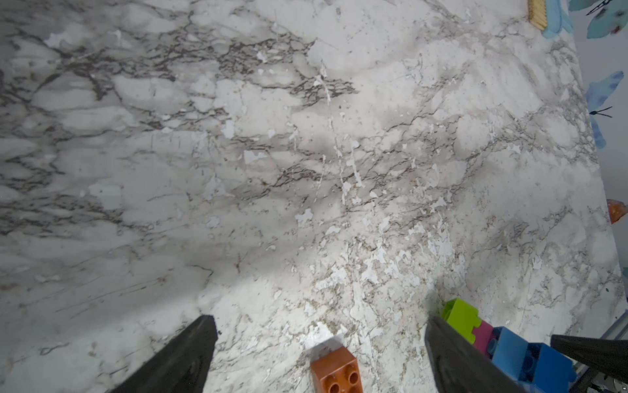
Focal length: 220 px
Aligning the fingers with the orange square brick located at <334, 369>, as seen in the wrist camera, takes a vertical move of 3.5 inches down.
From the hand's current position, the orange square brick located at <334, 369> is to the right.
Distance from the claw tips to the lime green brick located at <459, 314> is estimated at 6.7 inches.
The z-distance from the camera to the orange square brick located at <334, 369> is 6.4 inches.
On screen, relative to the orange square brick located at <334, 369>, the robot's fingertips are higher.
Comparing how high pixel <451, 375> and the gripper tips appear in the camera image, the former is lower.
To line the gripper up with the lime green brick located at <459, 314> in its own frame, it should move 5.1 inches right and 3.4 inches down.
